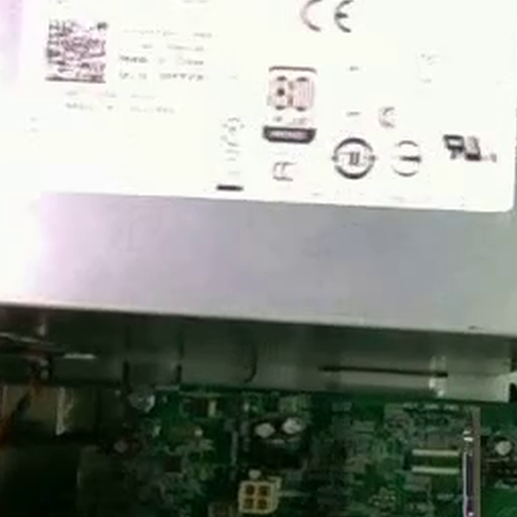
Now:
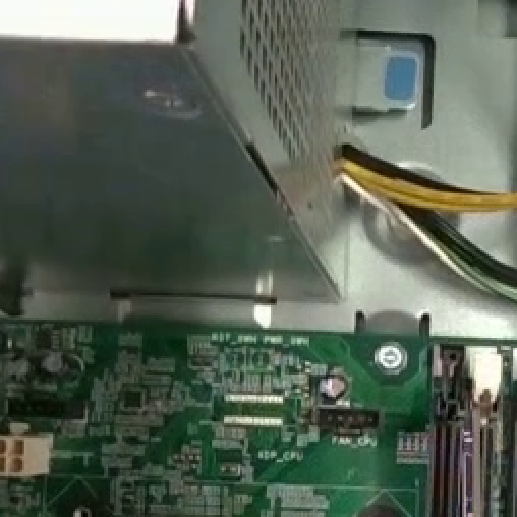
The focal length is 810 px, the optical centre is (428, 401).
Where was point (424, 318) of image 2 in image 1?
out of view
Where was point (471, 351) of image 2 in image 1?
out of view
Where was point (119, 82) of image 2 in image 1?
out of view
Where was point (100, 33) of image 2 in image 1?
out of view
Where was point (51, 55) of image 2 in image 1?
out of view
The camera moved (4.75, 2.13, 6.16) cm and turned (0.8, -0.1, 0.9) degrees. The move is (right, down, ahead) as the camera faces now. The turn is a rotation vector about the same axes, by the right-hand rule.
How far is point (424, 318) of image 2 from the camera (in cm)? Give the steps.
In image 1: out of view, so can't triangulate
Estimated depth ≈ 21.8 cm
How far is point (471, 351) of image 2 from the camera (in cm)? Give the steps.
In image 1: out of view, so can't triangulate
Estimated depth ≈ 20.6 cm
